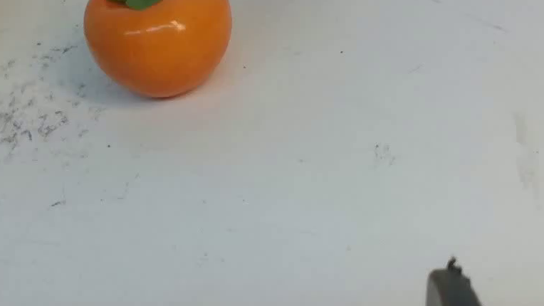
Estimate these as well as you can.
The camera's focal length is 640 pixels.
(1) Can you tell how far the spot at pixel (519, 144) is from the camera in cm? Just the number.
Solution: 30.9
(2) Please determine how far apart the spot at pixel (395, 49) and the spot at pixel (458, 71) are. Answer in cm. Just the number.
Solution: 4.1
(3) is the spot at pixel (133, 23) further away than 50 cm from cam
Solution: no
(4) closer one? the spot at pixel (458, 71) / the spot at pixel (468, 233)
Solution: spot at pixel (468, 233)
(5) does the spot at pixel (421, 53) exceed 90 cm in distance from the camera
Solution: no
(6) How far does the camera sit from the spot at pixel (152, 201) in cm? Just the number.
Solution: 31.4
